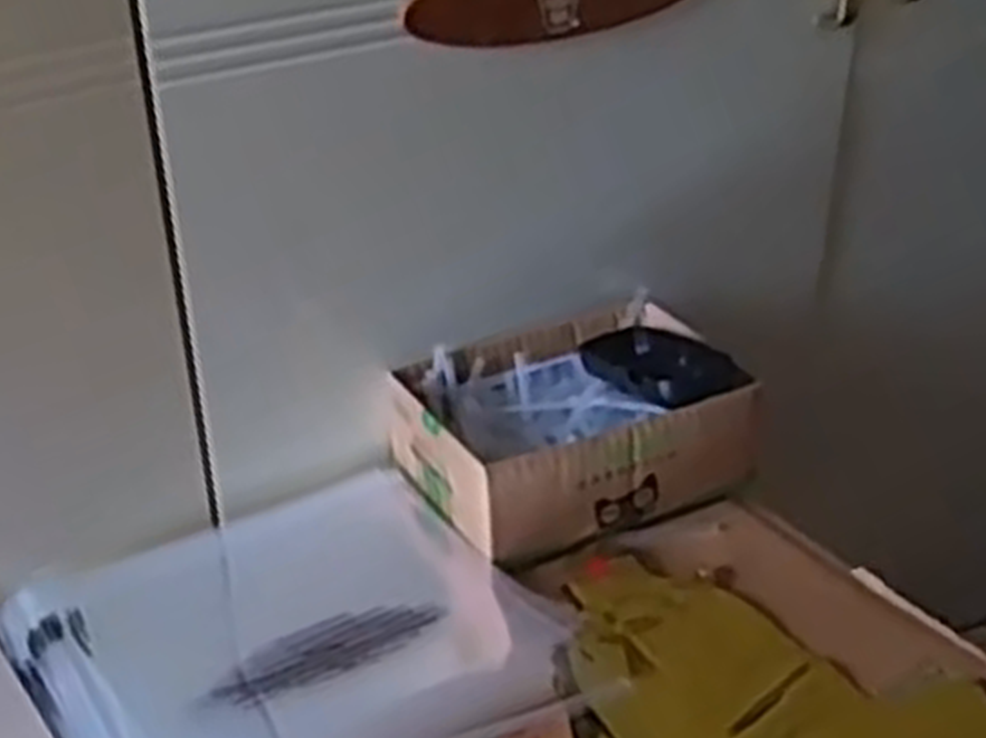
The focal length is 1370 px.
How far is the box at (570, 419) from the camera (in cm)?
79.5
